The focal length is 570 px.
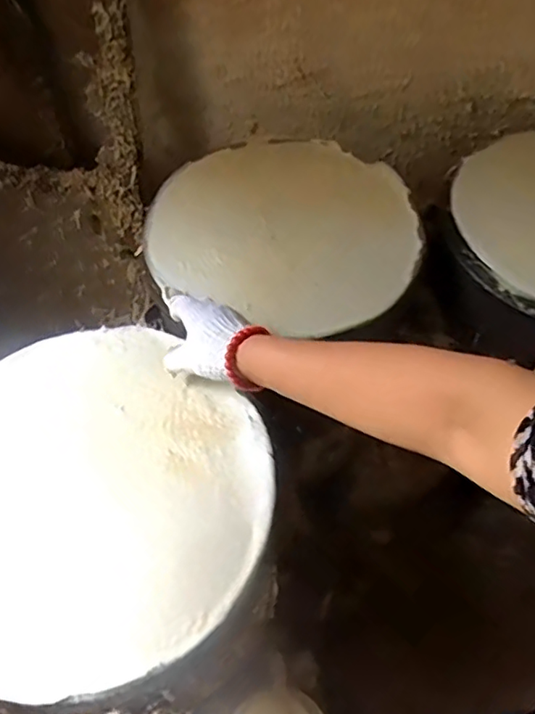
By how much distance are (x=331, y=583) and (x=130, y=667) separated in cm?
96.5

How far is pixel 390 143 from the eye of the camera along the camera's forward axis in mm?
1073

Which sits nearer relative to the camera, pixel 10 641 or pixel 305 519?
pixel 10 641

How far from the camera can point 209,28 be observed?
0.958 meters

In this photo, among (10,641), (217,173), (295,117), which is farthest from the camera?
(295,117)

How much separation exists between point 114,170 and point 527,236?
2.370 ft

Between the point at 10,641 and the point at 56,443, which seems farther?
the point at 56,443

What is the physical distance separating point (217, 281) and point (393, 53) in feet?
1.861

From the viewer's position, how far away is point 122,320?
4.176 ft

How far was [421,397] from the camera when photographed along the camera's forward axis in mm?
388

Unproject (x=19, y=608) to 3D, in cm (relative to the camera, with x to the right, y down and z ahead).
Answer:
(-22.5, 22.8, 51.9)

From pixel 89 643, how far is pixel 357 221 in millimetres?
576

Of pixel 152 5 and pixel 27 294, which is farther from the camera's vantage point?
pixel 27 294

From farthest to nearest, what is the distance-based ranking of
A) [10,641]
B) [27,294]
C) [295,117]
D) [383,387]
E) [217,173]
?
[27,294] → [295,117] → [217,173] → [10,641] → [383,387]

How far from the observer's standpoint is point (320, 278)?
0.727m

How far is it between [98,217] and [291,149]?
1.412 feet

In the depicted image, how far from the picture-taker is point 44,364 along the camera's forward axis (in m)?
0.643

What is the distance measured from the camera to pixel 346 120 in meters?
1.059

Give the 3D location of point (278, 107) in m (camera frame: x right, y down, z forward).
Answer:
(0.019, -0.460, 1.055)

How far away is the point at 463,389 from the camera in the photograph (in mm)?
368

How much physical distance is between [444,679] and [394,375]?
1.148m

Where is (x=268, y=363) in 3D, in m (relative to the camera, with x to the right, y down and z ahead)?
(0.001, 0.006, 0.490)

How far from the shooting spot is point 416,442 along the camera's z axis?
1.334ft
